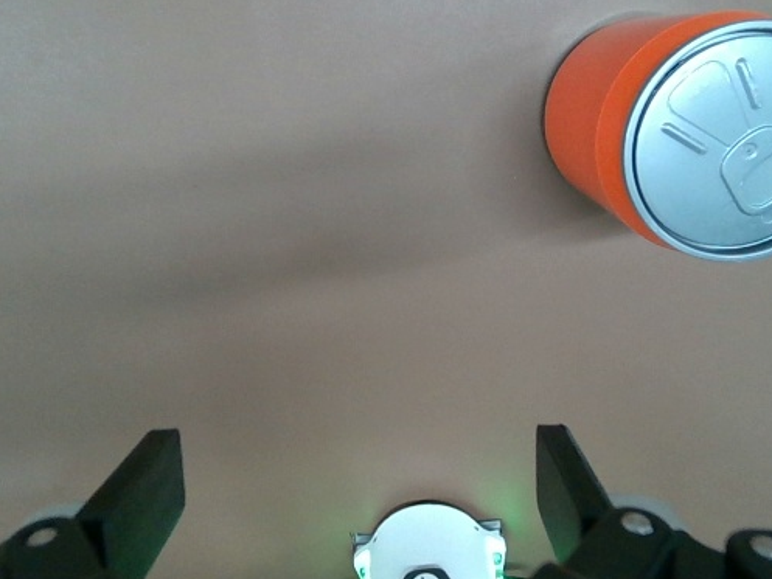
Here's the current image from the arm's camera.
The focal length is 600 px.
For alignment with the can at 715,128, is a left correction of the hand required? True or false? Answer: false
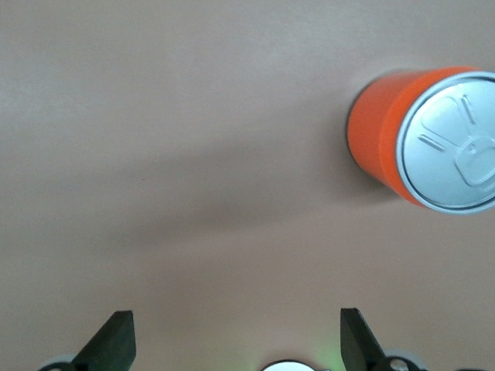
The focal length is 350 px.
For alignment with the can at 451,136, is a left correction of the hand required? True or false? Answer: false
